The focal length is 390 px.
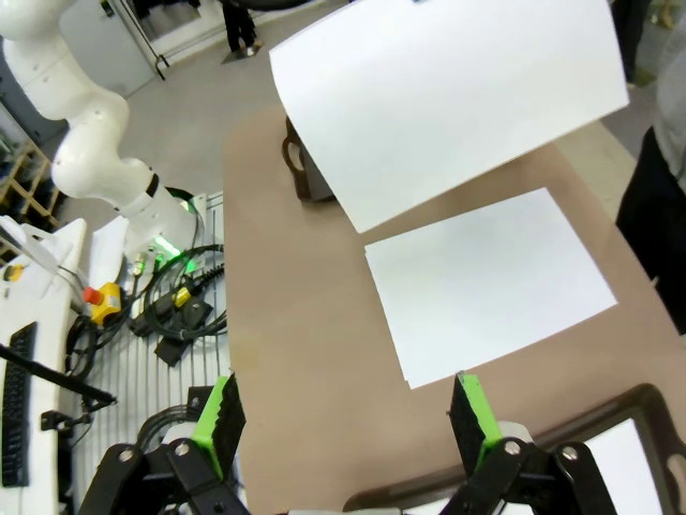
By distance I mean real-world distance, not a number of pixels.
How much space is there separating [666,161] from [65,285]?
134.1 cm

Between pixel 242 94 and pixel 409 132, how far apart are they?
9.030 ft

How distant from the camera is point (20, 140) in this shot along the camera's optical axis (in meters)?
2.211

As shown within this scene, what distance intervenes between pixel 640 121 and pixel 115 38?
4556mm

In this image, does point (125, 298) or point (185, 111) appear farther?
point (185, 111)

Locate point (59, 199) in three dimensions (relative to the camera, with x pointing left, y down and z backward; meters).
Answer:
(2.502, -0.603, -2.710)

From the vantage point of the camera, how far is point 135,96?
3414mm

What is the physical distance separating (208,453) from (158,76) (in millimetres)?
4470

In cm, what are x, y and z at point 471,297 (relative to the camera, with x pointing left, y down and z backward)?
(-16.3, 3.9, -48.0)

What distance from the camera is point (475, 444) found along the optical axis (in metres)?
0.108

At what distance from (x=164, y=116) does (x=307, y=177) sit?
2.872m

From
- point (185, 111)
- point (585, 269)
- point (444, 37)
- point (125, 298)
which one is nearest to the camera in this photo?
point (444, 37)

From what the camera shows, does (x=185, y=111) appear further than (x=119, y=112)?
Yes

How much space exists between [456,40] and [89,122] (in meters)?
0.628

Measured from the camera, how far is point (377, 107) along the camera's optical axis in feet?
0.917

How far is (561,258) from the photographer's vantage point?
1.545 ft

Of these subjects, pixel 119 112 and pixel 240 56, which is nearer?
pixel 119 112

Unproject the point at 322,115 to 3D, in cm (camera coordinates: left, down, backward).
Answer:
(1.7, -11.9, -28.6)

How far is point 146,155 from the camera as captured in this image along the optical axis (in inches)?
102.33

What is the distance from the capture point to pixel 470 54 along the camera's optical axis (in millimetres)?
249

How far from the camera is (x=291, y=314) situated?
53.7 centimetres

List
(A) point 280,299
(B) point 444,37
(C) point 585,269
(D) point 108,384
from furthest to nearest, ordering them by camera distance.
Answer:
1. (D) point 108,384
2. (A) point 280,299
3. (C) point 585,269
4. (B) point 444,37

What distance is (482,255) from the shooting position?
1.660 feet
